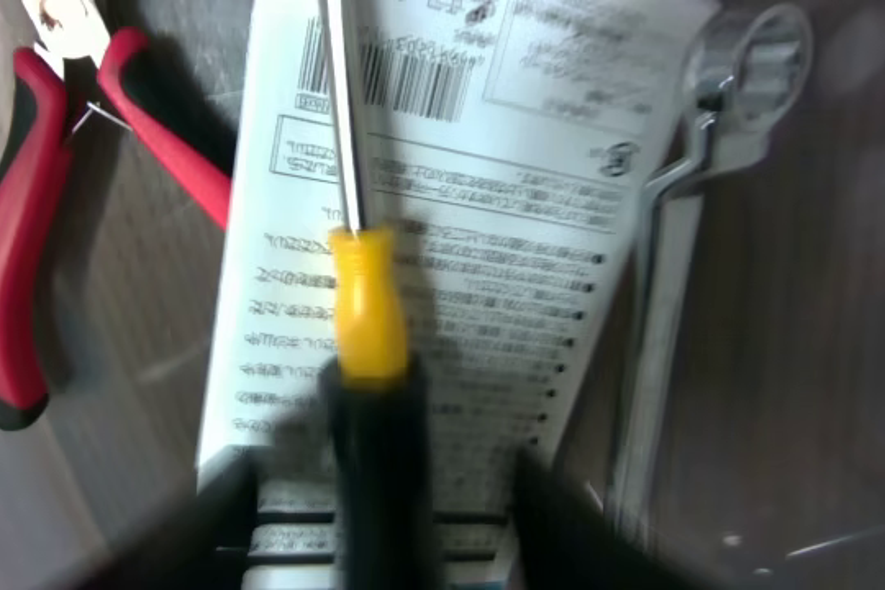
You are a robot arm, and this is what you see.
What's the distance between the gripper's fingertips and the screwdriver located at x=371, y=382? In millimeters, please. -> 23
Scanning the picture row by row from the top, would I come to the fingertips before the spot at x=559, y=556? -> yes
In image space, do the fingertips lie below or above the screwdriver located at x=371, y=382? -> below
